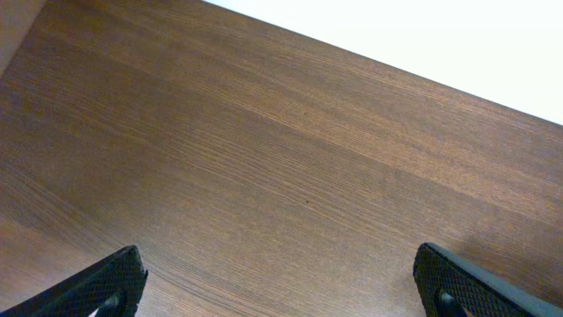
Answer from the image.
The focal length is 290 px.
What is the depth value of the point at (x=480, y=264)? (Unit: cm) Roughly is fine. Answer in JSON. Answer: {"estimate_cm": 38}
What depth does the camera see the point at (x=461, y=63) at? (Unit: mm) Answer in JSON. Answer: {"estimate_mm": 381}
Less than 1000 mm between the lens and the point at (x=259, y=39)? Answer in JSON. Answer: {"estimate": true}
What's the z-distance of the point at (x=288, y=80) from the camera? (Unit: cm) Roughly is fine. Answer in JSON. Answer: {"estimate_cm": 44}
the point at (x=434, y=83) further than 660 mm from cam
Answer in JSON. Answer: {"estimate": false}
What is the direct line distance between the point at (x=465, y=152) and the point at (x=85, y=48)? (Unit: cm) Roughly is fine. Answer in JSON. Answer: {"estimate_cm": 61}
